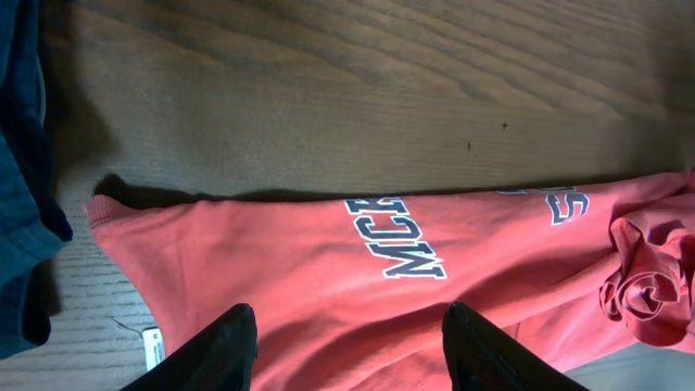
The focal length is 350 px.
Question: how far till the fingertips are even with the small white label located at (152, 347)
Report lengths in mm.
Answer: approx. 77 mm

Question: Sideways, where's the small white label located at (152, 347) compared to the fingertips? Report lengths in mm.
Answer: left by 118 mm

